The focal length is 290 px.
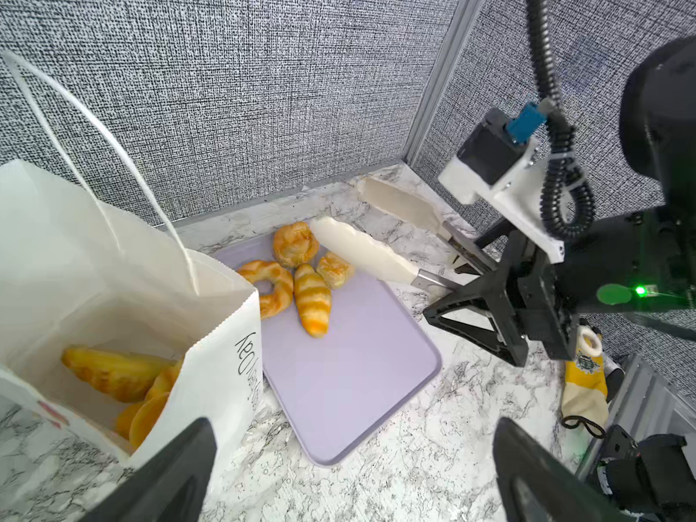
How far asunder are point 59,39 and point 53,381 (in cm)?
36.7

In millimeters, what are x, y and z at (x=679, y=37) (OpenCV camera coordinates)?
(508, -323, 447)

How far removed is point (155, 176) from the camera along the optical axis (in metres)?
0.515

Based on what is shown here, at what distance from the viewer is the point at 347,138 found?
0.735 metres

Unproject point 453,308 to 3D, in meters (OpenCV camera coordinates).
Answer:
(0.083, 0.035, 0.227)

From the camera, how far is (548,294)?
172 mm

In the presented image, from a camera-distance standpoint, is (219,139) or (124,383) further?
(219,139)

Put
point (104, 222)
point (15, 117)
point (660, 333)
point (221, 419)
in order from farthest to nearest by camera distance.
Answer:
1. point (660, 333)
2. point (15, 117)
3. point (221, 419)
4. point (104, 222)

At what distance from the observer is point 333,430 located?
0.404 m

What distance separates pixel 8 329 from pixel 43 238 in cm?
8.8

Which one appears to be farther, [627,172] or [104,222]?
[627,172]

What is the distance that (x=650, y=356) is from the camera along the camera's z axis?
1.986 ft

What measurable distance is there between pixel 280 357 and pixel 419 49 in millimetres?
700

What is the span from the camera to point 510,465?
0.076 metres

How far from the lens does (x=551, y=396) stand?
0.516 meters

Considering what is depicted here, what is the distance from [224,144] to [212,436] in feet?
1.822

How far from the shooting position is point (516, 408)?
0.488 meters

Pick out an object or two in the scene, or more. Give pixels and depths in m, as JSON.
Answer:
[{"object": "striped croissant", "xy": [311, 298], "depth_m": 0.484}, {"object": "paper bag", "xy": [34, 252], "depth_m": 0.259}]
